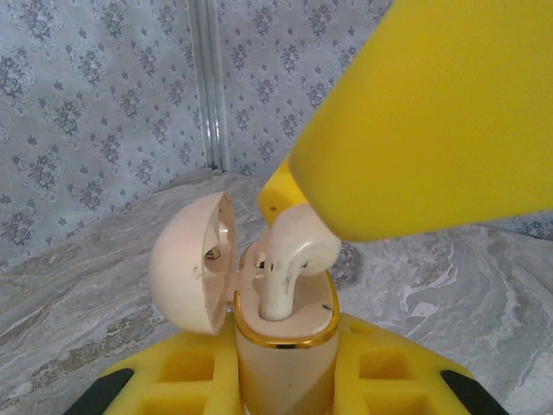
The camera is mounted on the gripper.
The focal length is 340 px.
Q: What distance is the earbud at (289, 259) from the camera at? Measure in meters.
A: 0.061 meters
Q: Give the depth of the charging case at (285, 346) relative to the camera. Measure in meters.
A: 0.059 meters
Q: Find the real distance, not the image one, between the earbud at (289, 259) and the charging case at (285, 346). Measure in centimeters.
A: 1.5 centimeters
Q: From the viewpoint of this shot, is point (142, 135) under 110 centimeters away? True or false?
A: True
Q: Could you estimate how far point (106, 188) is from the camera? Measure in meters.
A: 0.587 meters
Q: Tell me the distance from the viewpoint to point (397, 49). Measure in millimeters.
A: 33 millimeters
